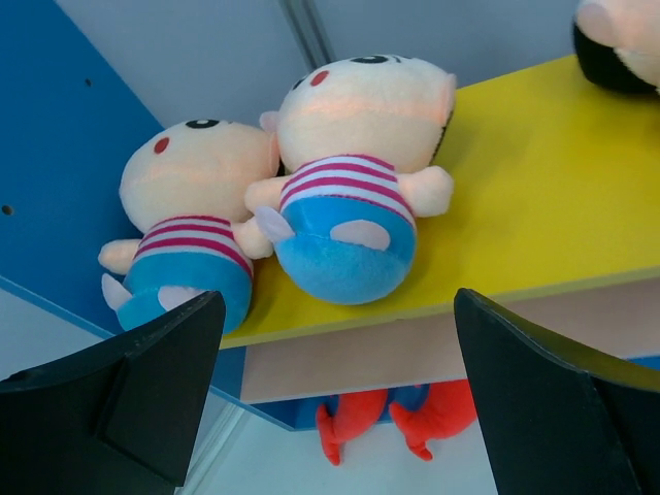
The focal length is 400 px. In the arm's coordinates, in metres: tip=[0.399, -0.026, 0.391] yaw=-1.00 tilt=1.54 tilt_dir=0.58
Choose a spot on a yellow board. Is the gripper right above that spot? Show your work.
Yellow board: at (551, 157)
Where the gripper would land: (446, 473)
Offset right in the picture ~ 0.122 m
Offset up in the picture ~ 0.139 m
Picture right, in the arm's axes = (cos(yaw), sin(yaw)) = (cos(-1.00), sin(-1.00)) = (0.540, -0.841)
Picture up, in the arm's axes = (-sin(yaw), cos(yaw)) = (0.841, 0.540)
Move = offset right * picture right + offset up * picture up = 0.122 * (0.540, -0.841) + 0.139 * (0.841, 0.540) = (0.183, -0.028) m
Target = tip + move = (0.399, -0.026) + (0.183, -0.028) = (0.582, -0.054) m
Length of the move = sqrt(0.183**2 + (-0.028)**2) = 0.185 m
Lined up (within 0.02 m)? 0.185 >= 0.02, so no
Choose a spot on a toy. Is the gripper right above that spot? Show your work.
Toy: at (361, 124)
Where the gripper would land: (446, 473)
Offset right in the picture ~ 0.010 m (as if seen from straight overhead; perspective puts the point's pixel left of the landing spot)
Offset up in the picture ~ 0.122 m
Picture right, in the arm's axes = (cos(yaw), sin(yaw)) = (cos(-1.00), sin(-1.00)) = (0.540, -0.841)
Picture up, in the arm's axes = (-sin(yaw), cos(yaw)) = (0.841, 0.540)
Move = offset right * picture right + offset up * picture up = 0.010 * (0.540, -0.841) + 0.122 * (0.841, 0.540) = (0.108, 0.057) m
Target = tip + move = (0.399, -0.026) + (0.108, 0.057) = (0.507, 0.031) m
Length of the move = sqrt(0.108**2 + 0.057**2) = 0.122 m
Lined up (within 0.02 m)? 0.122 >= 0.02, so no
